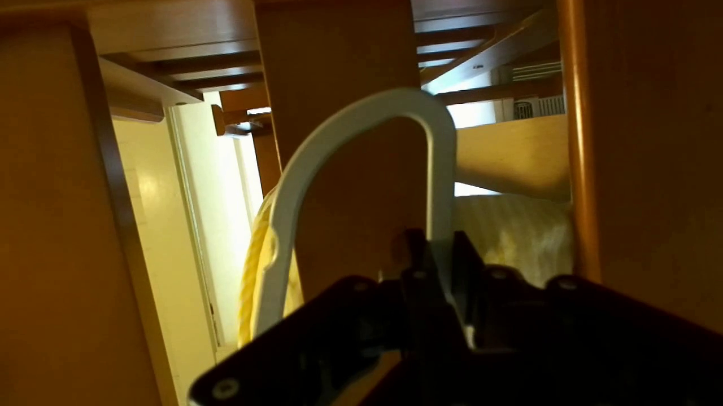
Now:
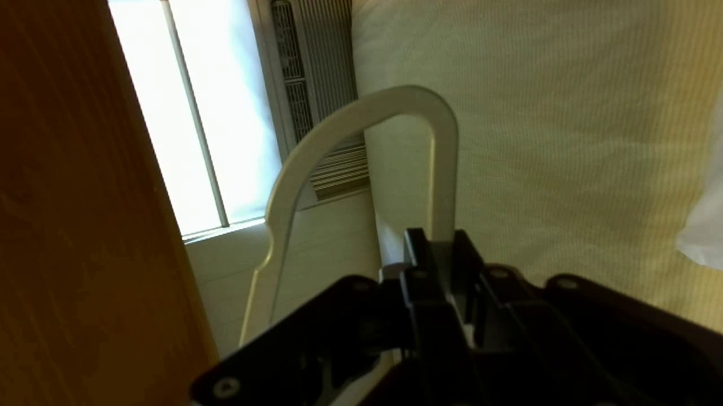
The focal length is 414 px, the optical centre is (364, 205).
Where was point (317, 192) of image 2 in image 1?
hidden
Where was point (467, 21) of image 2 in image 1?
out of view
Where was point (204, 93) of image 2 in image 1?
hidden
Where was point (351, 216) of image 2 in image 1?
hidden
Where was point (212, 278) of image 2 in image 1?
hidden
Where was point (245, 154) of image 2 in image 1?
hidden
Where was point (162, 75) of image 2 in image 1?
hidden
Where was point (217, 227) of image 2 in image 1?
hidden
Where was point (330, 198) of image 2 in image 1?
hidden
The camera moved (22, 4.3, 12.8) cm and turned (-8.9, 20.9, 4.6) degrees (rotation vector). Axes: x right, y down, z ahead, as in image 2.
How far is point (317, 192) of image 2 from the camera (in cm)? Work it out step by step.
Same point in image 1: hidden, so can't triangulate
Depth by eye: about 138.5 cm
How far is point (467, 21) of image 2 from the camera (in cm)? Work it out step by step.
Same point in image 1: out of view, so can't triangulate
Depth by eye: about 80.3 cm
